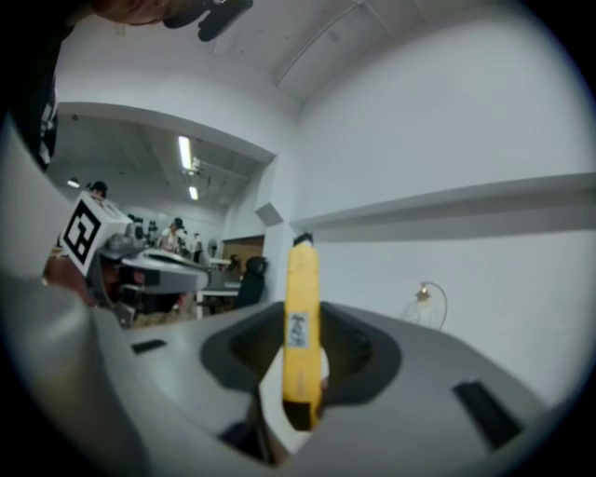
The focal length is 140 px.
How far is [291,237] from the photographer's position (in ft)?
3.780

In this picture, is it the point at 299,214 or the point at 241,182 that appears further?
the point at 241,182

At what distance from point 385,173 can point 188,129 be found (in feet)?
4.812

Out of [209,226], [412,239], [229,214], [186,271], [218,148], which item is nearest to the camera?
[186,271]

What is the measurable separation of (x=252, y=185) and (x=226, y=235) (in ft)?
8.635

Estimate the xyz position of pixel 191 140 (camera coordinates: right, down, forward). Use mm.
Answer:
(-2126, -1835, 1947)

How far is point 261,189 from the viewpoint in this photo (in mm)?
1316

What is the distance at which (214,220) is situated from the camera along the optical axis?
5894 millimetres

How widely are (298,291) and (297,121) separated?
184.4cm

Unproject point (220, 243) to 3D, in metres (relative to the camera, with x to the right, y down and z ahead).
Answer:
(-3.852, 0.379, 6.023)

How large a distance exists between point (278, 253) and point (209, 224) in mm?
6223

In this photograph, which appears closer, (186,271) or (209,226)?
(186,271)

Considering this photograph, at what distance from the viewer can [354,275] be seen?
756mm

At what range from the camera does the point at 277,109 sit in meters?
1.184

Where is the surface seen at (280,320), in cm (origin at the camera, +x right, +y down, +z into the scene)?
(-1.7, 6.8, 10.2)

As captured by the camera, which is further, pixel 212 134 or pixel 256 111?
pixel 256 111

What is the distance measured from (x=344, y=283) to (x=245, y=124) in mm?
1485

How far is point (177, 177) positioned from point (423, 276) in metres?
6.679

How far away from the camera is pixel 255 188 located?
247.9 centimetres

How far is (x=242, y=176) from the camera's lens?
2798mm

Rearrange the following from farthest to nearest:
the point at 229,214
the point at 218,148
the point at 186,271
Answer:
1. the point at 229,214
2. the point at 218,148
3. the point at 186,271

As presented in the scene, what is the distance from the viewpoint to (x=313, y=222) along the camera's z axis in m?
1.031

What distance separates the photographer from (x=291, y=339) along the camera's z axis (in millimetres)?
97
